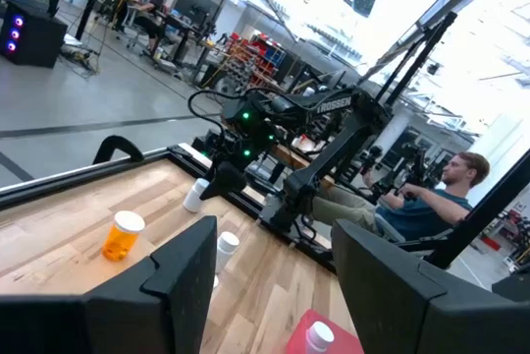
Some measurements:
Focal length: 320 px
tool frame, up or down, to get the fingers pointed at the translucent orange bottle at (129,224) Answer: down
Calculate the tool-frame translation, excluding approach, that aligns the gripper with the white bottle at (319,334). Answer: 9.2 centimeters right, then 32.3 centimeters down
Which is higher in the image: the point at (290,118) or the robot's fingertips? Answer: the point at (290,118)
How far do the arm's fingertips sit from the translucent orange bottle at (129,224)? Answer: 40.4 centimeters
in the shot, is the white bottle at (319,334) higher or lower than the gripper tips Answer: lower
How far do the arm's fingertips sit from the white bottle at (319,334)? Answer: 43.1 centimeters
